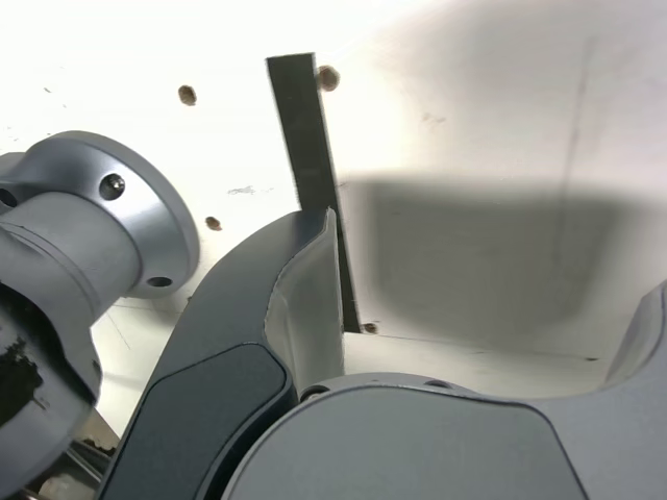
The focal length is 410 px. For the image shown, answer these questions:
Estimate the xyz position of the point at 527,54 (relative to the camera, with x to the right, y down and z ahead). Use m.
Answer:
(0.064, -0.064, 0.131)

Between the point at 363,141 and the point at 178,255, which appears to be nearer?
the point at 363,141

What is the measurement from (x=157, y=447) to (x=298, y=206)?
14.1cm

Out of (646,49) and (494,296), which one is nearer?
(646,49)

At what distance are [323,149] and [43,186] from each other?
14.1 cm

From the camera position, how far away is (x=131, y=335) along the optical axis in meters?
0.31

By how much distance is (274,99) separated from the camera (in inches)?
6.48

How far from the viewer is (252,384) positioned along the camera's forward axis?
0.222ft

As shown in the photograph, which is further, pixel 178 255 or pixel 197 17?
pixel 178 255

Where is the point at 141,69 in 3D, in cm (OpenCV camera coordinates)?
(-8.1, -7.8, 17.3)

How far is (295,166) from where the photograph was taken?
18.0 centimetres

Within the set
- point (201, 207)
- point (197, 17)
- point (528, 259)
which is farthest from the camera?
point (201, 207)

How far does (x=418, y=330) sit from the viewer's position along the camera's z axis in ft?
0.72

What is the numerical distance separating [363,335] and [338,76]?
14.1cm

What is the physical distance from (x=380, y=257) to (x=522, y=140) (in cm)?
8.0

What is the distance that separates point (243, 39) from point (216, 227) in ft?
0.32

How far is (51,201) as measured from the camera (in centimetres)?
19.1

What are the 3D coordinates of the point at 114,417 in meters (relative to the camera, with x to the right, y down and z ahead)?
(-0.222, 0.172, 0.415)

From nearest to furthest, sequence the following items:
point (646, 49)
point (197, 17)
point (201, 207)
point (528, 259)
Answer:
point (646, 49) → point (197, 17) → point (528, 259) → point (201, 207)

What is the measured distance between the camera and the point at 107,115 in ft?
0.63

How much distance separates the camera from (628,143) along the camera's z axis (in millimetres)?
138

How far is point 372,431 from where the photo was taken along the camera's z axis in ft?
0.18

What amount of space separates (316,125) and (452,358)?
146 millimetres
